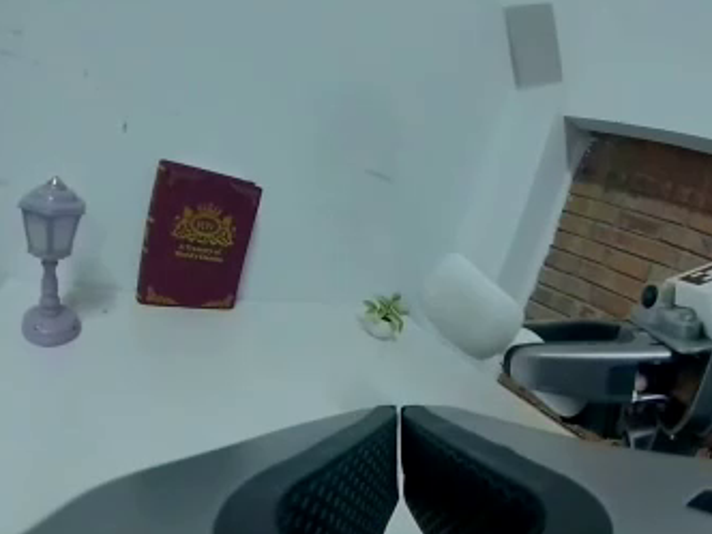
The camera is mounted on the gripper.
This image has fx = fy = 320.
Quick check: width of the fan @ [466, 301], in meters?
About 0.044 m.
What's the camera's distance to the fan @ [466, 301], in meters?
About 0.188 m.
